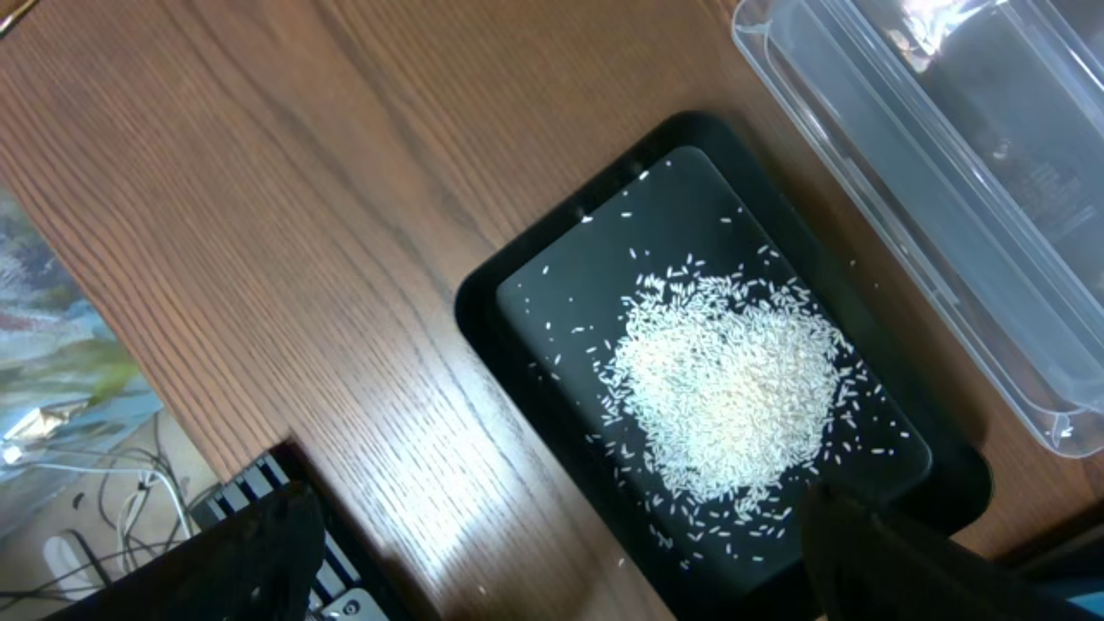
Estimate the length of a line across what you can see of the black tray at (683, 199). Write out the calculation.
Physical span ≈ 20.5 cm
Edge pixels: (587, 495), (856, 293)
Span in the image = √((856 - 587)² + (495 - 293)²) = 336 px
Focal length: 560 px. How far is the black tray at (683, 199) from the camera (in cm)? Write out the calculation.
Depth = focal length × physical span / span in the image = 560 × 20.5 / 336 = 34.2 cm
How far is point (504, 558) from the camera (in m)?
0.372
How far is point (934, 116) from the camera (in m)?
0.320
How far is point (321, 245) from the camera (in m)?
0.376
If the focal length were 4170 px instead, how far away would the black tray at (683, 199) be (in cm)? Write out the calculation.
Depth = focal length × physical span / span in the image = 4170 × 20.5 / 336 = 254.4 cm
